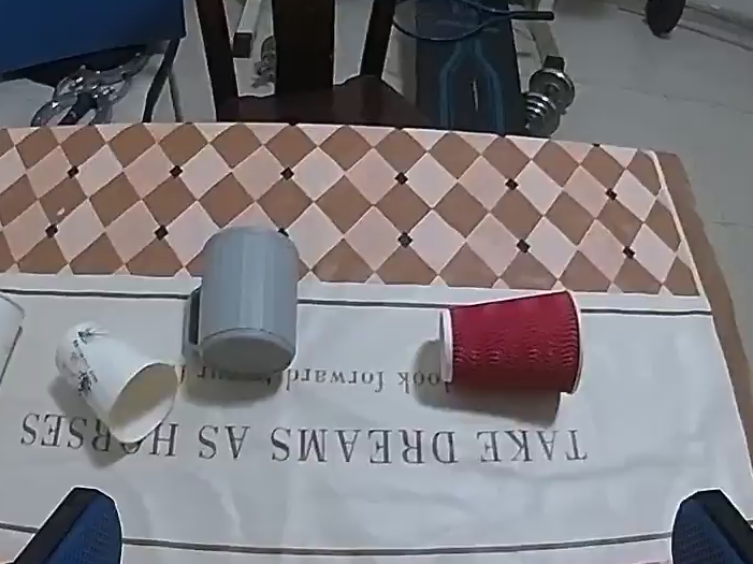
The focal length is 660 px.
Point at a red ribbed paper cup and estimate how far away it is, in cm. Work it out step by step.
Position in the image: (515, 345)
Edges: (442, 346), (580, 342)
Apparent size = √((580 − 442)² + (346 − 342)²) = 138 px
Real size ≈ 10.9 cm
Depth = focal length × real size ÷ apparent size = 660 × 10.9 ÷ 138 = 52.1 cm
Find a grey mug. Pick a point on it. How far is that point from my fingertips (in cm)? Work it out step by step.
Where the fingertips would meet: at (401, 482), depth ≈ 12.9 cm
Grey mug: at (246, 297), depth ≈ 49.1 cm
Forward = object depth − fingertip depth = 49.1 − 12.9 = 36.2 cm
Right of the fingertips ≈ -11.4 cm
Down from the fingertips ≈ -4.0 cm
Straight-line distance = √(forward² + right² + down²) = √(36.2² + (-11.4)² + (-4.0)²) = 38.2 cm
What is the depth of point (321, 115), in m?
1.202
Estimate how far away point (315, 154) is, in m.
0.688
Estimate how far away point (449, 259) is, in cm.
62.9
